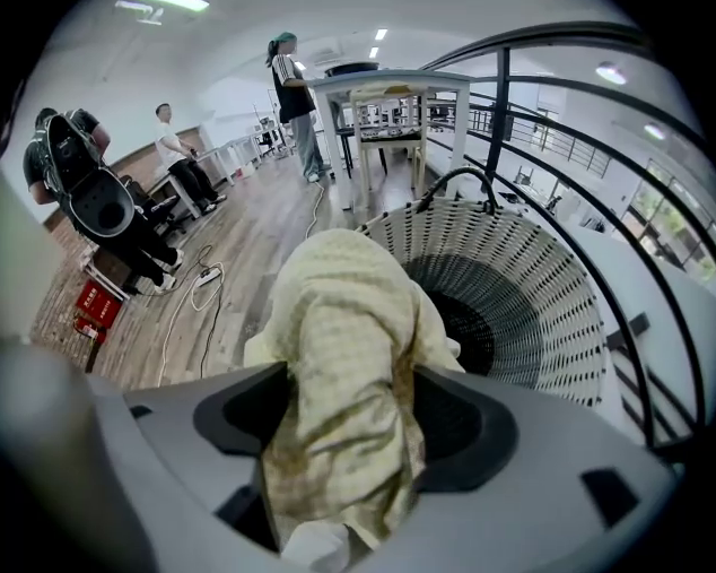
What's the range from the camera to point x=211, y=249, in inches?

42.4 inches

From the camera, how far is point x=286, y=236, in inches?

39.2 inches

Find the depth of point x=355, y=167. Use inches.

62.4 inches

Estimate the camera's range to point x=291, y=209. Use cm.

121.6 centimetres

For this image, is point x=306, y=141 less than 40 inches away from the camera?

No

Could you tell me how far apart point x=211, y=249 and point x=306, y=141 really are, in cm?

127.8 centimetres

